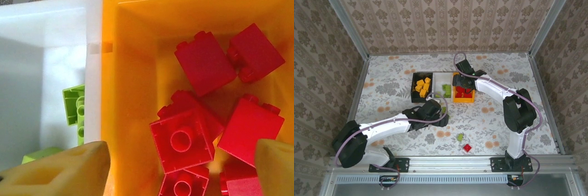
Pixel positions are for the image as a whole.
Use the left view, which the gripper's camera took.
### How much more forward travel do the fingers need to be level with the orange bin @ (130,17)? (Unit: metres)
0.068 m forward.

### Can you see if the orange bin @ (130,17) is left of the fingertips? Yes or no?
Yes

